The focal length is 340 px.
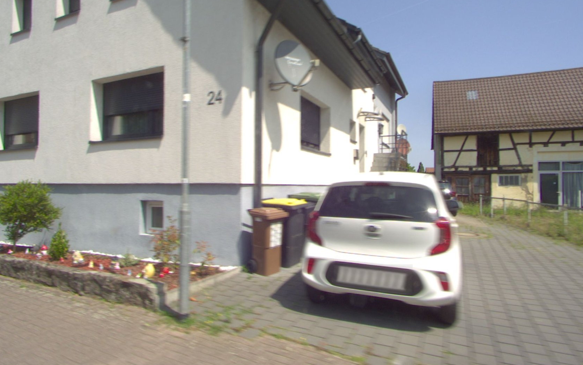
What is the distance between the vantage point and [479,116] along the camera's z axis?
2129 cm

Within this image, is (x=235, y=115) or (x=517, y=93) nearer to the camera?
(x=235, y=115)

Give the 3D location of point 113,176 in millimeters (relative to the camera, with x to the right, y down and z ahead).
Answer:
(-3402, -111, 6525)

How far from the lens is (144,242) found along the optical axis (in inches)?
242

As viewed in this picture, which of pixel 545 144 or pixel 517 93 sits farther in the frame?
pixel 517 93

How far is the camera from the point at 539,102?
20.8 meters

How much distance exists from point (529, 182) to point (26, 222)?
22.7 meters

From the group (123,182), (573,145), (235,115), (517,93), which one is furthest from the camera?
(517,93)

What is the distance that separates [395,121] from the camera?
61.5ft

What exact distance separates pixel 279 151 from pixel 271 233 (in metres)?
1.89

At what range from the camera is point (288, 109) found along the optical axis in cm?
666

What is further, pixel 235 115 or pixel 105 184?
pixel 105 184

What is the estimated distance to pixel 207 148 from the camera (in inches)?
220

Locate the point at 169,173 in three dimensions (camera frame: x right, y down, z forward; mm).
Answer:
(-2108, -152, 5904)

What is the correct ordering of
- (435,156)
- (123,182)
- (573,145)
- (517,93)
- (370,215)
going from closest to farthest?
1. (370,215)
2. (123,182)
3. (573,145)
4. (517,93)
5. (435,156)

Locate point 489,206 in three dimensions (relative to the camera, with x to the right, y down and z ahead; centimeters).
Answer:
(975, 113, 1695)

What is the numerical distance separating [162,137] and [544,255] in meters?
7.39

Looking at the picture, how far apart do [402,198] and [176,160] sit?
12.9ft

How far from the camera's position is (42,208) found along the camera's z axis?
6886 mm

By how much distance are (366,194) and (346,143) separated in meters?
6.82

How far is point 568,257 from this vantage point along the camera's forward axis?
6.44 m

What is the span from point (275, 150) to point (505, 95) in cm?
2170

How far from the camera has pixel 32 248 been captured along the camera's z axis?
20.8ft
